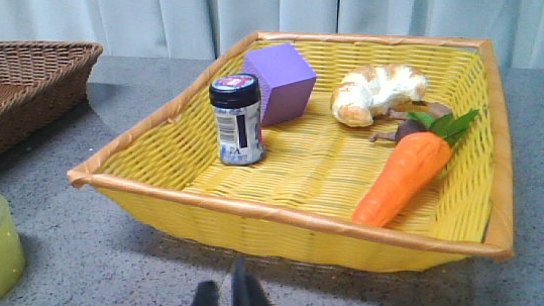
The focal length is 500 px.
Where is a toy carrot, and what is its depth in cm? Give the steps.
Location: (421, 153)
Edge pixels: (392, 152), (433, 176)
Apparent size = √((433 − 392)² + (176 − 152)²) = 48 px
Physical size ≈ 3.6 cm
Distance = focal length × physical size ÷ apparent size = 500 × 3.6 ÷ 48 = 37.5 cm
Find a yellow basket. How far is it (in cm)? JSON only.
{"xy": [276, 217], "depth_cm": 30.7}
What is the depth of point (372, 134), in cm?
50.2
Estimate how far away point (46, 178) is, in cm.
51.1
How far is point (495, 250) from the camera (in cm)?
27.1
